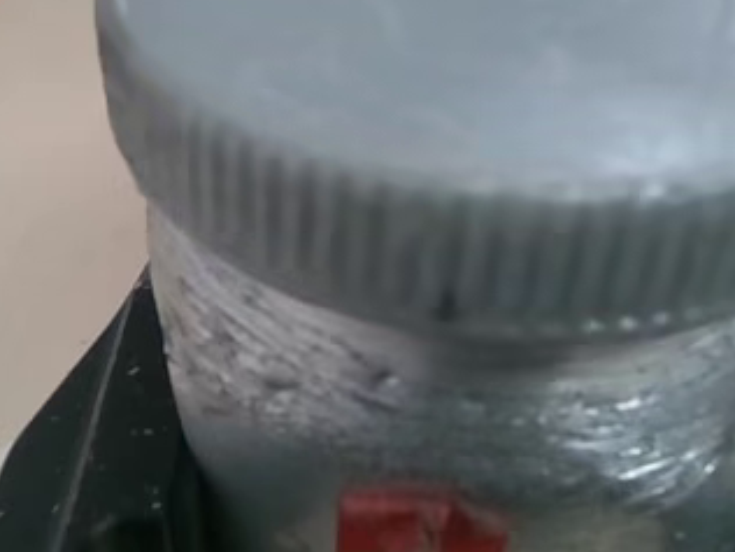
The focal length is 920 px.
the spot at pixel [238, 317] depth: 5.4 centimeters.
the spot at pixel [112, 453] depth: 6.4 centimeters.
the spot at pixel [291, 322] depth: 5.3 centimeters.
